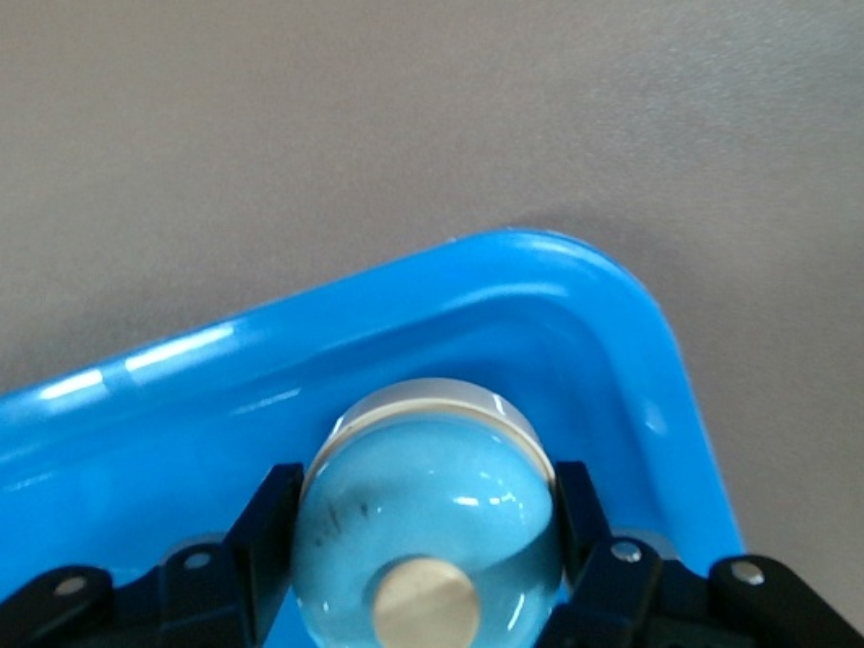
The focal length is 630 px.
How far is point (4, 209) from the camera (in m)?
0.171
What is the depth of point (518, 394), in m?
0.160
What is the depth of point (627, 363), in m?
0.137
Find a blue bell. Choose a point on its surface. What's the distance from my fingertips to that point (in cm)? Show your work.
Where the fingertips would meet: at (427, 489), depth ≈ 16.4 cm
Blue bell: at (430, 518), depth ≈ 11.8 cm
Forward = object depth − fingertip depth = 11.8 − 16.4 = -4.6 cm
Right of the fingertips ≈ 0.4 cm
Down from the fingertips ≈ -1.1 cm
Distance = √(forward² + right² + down²) = √((-4.6)² + 0.4² + (-1.1)²) = 4.7 cm
